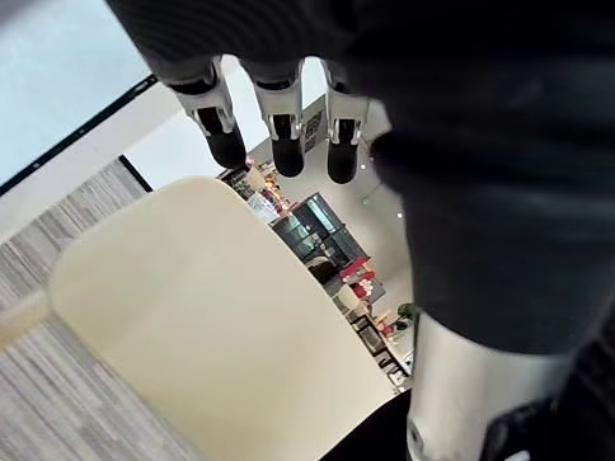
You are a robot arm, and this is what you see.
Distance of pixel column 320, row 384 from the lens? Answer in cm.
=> Maybe 40.0 cm.
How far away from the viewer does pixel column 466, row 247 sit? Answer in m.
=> It's about 0.062 m away.
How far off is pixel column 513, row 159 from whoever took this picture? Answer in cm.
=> Pixel column 513, row 159 sits about 5.2 cm away.
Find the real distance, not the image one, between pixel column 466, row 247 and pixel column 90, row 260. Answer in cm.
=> Somewhere around 31.6 cm.
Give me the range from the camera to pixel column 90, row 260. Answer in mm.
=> Looks like 311 mm.
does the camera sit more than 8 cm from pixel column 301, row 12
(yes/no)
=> no
